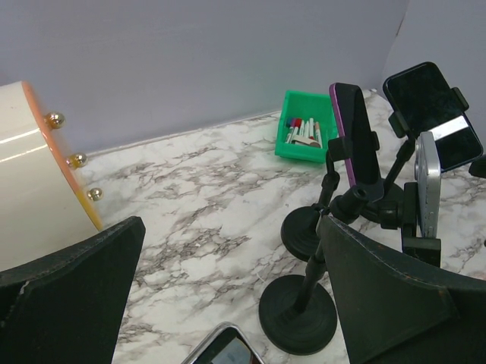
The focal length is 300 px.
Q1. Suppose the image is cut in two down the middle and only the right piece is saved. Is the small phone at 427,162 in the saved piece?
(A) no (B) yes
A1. B

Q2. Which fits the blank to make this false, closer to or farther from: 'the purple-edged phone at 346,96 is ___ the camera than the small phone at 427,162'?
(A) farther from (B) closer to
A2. B

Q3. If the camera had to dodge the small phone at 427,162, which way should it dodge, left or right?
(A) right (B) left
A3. B

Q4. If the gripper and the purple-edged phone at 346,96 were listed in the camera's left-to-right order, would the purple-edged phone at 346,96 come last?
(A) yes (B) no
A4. A

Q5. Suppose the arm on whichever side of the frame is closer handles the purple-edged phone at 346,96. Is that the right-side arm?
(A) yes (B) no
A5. A

